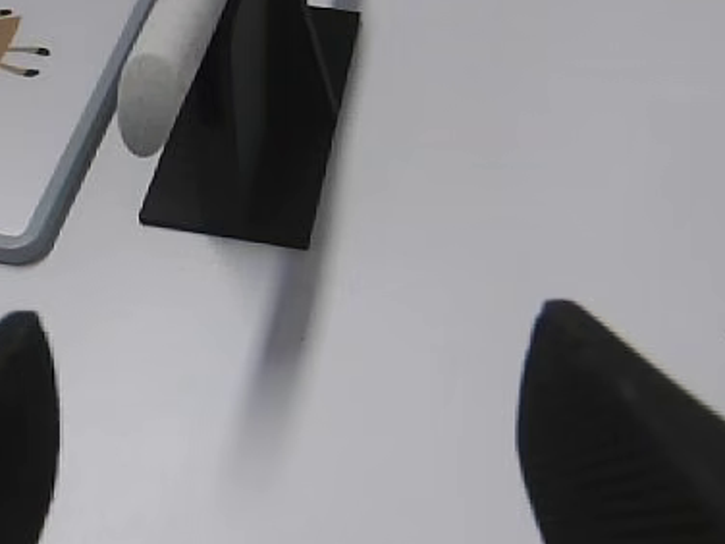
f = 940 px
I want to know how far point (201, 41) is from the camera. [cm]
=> 29.8cm
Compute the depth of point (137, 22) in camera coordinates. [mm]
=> 492mm
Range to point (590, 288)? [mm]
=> 424mm
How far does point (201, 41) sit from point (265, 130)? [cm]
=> 13.5cm
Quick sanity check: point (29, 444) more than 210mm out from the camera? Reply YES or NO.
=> NO
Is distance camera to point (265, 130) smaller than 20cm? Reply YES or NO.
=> NO
